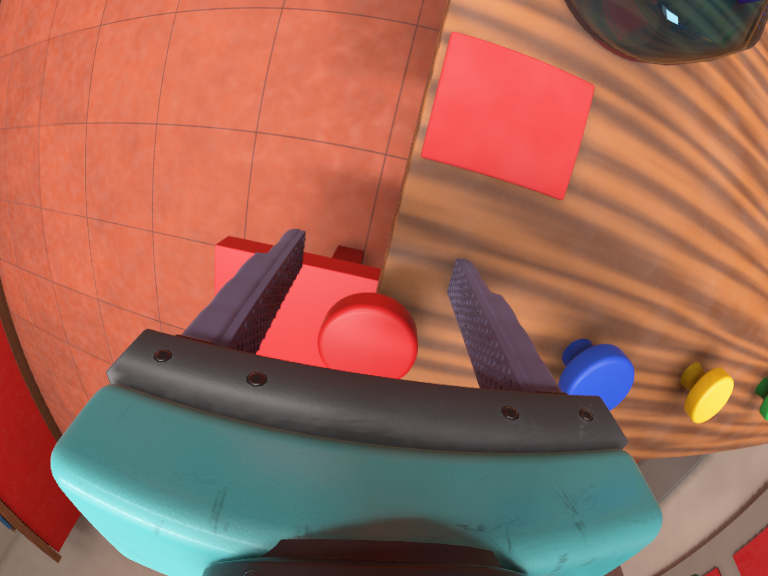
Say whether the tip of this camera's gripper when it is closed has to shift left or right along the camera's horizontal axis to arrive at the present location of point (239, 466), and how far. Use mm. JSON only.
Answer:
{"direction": "left", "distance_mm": 21}

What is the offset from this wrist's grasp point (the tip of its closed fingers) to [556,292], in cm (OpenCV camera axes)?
(11.9, 1.9, 0.5)

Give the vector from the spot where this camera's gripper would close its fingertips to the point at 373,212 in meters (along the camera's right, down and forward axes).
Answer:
(-0.027, -0.200, 0.763)

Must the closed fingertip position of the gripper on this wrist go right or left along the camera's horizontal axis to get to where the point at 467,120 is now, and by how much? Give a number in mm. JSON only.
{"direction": "right", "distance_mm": 48}

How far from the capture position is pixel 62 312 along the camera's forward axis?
4.021ft

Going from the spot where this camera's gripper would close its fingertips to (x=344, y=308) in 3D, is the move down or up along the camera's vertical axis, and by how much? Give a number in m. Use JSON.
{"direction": "down", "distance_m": 0.026}

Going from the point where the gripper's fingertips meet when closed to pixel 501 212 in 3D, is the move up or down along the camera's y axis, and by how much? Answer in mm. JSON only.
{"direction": "up", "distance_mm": 29}

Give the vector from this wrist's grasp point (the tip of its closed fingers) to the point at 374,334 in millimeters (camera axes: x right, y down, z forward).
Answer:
(-2, 40, -27)

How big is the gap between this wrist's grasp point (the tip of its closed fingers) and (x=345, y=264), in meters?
0.339

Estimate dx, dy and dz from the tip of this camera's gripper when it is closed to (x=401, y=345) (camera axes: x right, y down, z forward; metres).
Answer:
(0.013, 0.046, -0.025)

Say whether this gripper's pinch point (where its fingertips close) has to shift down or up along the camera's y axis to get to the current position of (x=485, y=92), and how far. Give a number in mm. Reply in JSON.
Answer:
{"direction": "up", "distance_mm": 90}

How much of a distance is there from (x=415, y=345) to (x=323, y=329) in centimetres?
5.0

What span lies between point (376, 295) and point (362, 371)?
1.74 inches

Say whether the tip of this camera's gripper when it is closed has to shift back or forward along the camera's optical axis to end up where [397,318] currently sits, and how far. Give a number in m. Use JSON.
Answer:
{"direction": "back", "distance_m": 0.031}

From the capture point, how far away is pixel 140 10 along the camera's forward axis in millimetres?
680

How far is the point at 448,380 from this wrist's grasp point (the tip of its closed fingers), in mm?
107

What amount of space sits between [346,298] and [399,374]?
52mm

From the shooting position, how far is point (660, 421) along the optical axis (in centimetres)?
26.9

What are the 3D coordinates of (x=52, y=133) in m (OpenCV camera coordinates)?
(-1.364, -0.636, 0.850)

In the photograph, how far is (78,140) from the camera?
872mm
